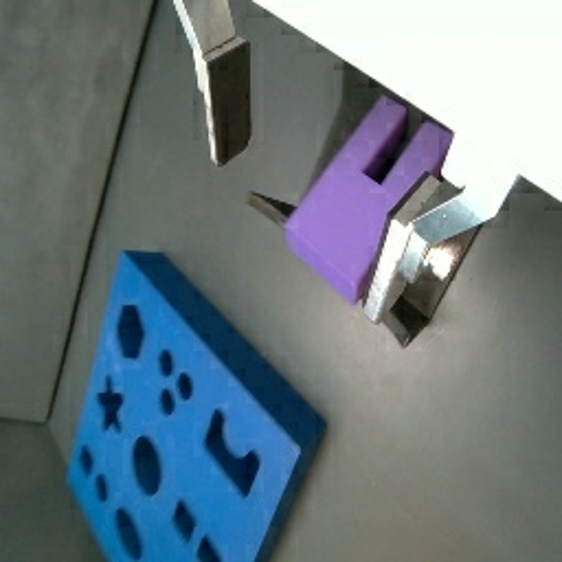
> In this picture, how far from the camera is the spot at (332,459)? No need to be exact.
About 279 millimetres.
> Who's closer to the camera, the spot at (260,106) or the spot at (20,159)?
The spot at (260,106).
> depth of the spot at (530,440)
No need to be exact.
About 210 millimetres.
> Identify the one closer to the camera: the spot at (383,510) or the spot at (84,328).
The spot at (383,510).
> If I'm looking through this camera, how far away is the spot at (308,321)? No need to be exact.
About 288 millimetres.
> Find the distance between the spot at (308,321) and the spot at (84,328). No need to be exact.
About 336 millimetres.
